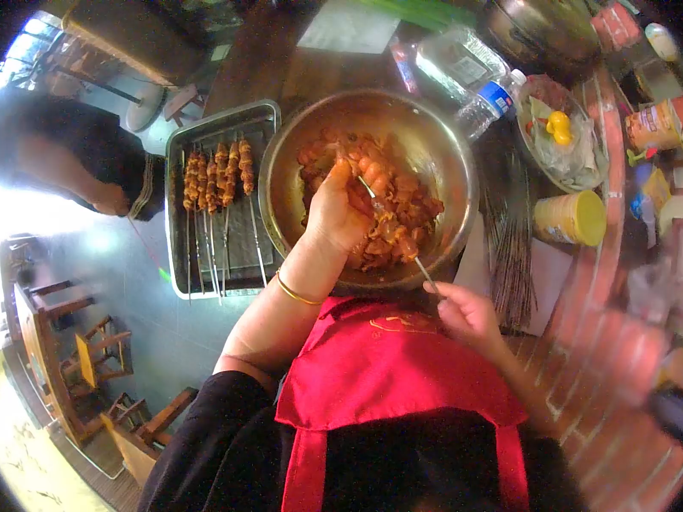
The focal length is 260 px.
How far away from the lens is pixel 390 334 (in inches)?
9.98

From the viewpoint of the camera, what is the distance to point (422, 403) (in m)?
0.163

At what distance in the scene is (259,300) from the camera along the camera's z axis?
31.6 cm

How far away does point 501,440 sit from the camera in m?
0.148

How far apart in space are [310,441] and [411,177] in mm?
459

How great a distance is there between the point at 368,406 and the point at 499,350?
206 mm

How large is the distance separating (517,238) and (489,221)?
0.079m

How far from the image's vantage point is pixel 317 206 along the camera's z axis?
1.037 feet

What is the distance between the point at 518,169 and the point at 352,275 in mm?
428

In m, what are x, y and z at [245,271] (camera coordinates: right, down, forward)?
(-0.208, 0.033, 0.541)

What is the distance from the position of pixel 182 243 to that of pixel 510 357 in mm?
640

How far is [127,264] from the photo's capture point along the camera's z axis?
1.355 meters

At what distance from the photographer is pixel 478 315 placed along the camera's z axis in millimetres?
279

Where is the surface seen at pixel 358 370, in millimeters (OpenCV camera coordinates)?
(15, 100, 213)

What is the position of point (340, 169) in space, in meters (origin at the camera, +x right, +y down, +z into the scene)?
(-0.002, -0.111, 0.322)

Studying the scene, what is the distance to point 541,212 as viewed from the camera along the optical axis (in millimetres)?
415

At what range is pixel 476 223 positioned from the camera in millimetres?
471
